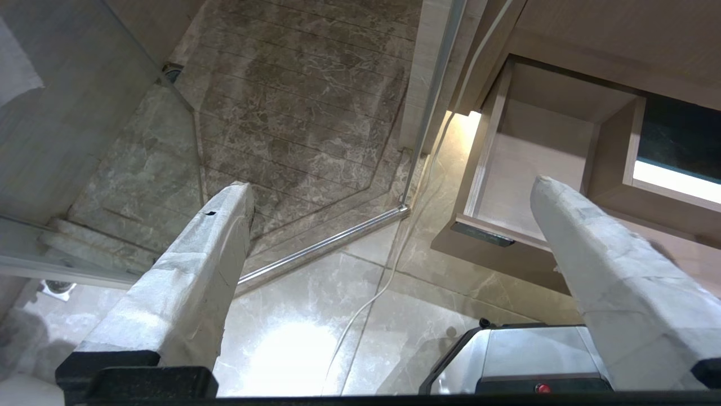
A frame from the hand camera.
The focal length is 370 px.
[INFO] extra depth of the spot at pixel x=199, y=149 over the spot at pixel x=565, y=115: 192mm
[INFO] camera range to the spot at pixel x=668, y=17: 510mm
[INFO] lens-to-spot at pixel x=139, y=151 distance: 834mm
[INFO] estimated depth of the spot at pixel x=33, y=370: 827mm
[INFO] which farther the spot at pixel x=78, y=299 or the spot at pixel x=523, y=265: the spot at pixel x=78, y=299
